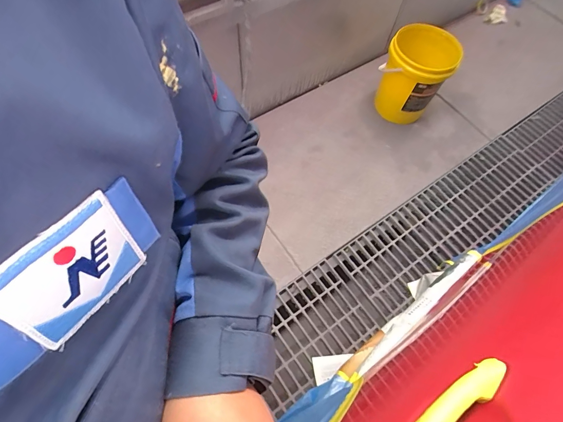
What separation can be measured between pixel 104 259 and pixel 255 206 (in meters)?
0.153

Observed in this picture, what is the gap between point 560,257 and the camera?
67.0cm

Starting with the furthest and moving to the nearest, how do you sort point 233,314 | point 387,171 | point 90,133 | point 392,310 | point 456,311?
point 387,171
point 392,310
point 456,311
point 233,314
point 90,133

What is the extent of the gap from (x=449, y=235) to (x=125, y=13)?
146.8 cm

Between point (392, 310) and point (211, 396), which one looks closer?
point (211, 396)

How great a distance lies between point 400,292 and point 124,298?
125.7 centimetres

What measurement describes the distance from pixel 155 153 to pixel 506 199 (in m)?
1.645

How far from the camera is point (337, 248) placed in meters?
1.332

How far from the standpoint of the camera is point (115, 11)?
137mm

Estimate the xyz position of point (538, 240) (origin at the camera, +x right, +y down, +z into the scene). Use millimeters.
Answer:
(584, 66, 744)

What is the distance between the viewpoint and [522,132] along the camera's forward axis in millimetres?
1570

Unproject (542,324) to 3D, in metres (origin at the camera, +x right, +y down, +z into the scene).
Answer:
(0.466, 0.202, 0.584)

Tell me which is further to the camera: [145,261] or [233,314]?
[233,314]

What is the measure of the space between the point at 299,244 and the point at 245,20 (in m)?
0.848

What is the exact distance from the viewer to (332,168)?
4.914 ft

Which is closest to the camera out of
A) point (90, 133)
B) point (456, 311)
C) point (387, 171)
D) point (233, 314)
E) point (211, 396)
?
point (90, 133)

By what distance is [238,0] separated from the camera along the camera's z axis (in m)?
1.128

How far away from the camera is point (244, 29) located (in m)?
1.159

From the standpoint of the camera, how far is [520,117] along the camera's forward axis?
1.576 meters

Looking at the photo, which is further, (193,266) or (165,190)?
(193,266)

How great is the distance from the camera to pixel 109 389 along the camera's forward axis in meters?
0.174

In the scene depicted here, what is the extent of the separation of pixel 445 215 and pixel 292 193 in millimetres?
666

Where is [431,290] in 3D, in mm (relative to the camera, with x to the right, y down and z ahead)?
(456, 243, 1000)
